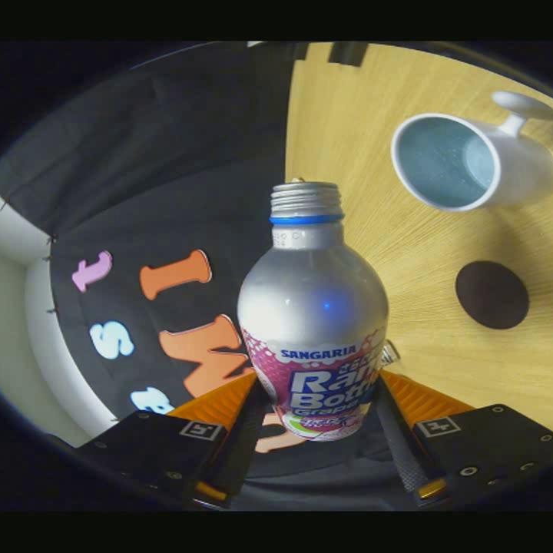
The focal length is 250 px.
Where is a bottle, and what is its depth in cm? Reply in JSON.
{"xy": [313, 294], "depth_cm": 8.5}
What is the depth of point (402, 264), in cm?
27.7
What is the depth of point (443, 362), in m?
0.27
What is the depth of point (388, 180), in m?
0.23
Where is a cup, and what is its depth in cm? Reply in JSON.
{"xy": [470, 166], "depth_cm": 11.6}
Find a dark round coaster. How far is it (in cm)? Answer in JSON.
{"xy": [491, 290], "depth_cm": 16.6}
